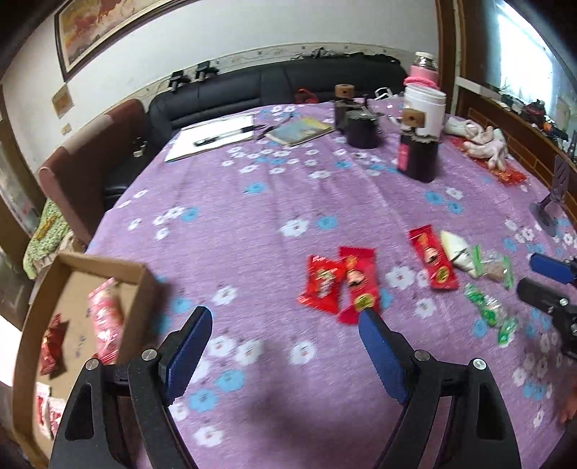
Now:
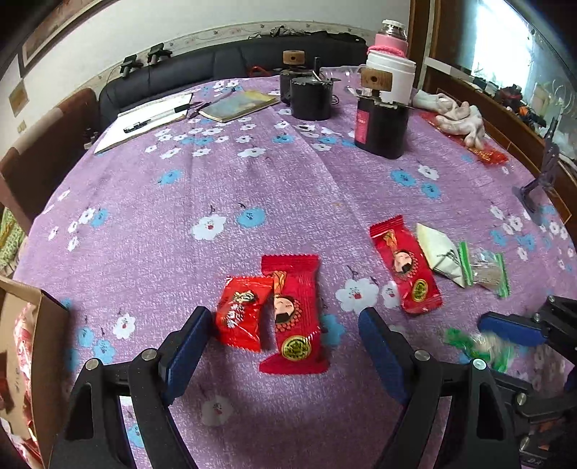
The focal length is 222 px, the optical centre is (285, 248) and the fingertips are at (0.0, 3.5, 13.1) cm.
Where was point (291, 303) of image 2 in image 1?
[362, 274]
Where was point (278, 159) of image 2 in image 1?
[342, 181]
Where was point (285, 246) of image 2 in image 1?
[352, 243]
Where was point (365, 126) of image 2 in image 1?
[406, 157]
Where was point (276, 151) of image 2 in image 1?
[339, 174]
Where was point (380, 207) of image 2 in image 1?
[416, 219]
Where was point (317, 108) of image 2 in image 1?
[367, 138]
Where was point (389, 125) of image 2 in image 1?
[424, 155]
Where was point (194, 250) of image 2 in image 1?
[285, 242]
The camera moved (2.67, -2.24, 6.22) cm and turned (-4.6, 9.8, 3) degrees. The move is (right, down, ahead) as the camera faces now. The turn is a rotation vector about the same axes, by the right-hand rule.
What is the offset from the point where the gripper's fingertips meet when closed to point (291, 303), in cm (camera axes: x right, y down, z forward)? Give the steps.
Same point in image 1: (362, 274)
Lens distortion: small
Corrected for the turn = (362, 274) rotated by (4.6, -9.8, -3) degrees = (322, 252)
Shift in y = 252 - 303 = -51 px
Pixels from centre = 252 - 248 = 4 px
Depth = (focal length * move down - pixels from centre * move ahead) / shift = (222 * (-2.24) - 4 * 6.22) / (-51) = (-497.28 - 24.88) / (-51) = -522.16 / (-51) = 10.2 cm
Right of the camera = (x - centre x) * depth / focal length = (291 - 285) * 10.2 / 222 = 0.3 cm
Down from the camera = (y - centre y) * depth / focal length = (303 - 248) * 10.2 / 222 = 2.5 cm
From the fingertips = (right, down, depth) - fingertips = (0.3, 2.5, 10.2) - (0.0, 3.5, 13.1) = (0.3, -1.0, -2.9) cm
Would closing now pinch that exact spot? maybe
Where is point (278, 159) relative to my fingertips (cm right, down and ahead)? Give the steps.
Same point in image 1: (342, 181)
Lens distortion: too large to triangulate
Depth ≈ 19.6 cm
Right of the camera ≈ -0.7 cm
Down from the camera ≈ -8.3 cm
From the fingertips = (right, down, depth) - fingertips = (-0.7, -8.3, 19.6) - (0.0, 3.5, 13.1) = (-0.7, -11.8, 6.5) cm
Would closing now pinch that exact spot? no
